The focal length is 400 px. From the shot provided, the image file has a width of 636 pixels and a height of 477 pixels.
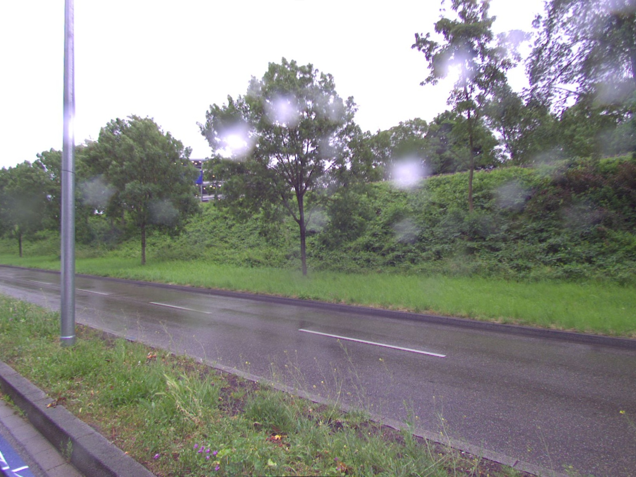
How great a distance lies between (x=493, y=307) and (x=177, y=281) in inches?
512

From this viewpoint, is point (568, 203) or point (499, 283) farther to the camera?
point (568, 203)

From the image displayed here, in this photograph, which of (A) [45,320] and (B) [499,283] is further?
(B) [499,283]

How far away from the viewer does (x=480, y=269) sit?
15.4m

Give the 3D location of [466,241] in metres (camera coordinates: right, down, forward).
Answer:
(6.74, 0.16, 18.34)

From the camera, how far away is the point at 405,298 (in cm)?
1086

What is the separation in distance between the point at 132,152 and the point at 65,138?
70.5ft

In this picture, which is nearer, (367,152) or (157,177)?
(367,152)

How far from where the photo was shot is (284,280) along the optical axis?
53.7ft

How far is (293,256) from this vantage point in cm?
2312

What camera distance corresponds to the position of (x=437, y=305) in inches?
392

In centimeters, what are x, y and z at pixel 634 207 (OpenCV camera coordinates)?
(1291, -125, 1675)

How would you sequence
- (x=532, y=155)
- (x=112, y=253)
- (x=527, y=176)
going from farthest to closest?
(x=532, y=155) > (x=112, y=253) > (x=527, y=176)

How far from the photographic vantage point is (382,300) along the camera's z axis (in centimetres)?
1082

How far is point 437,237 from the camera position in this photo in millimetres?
20218

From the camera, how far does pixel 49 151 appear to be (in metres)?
35.4

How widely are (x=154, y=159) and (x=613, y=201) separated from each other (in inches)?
950

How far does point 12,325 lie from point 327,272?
47.7 ft

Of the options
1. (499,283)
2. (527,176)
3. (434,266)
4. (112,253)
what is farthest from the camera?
(112,253)

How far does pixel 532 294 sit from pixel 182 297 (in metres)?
12.7

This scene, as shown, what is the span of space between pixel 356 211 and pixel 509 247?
6.68 m

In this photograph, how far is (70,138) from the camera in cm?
527

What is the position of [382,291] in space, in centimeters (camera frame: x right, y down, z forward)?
(215, 175, 1347)
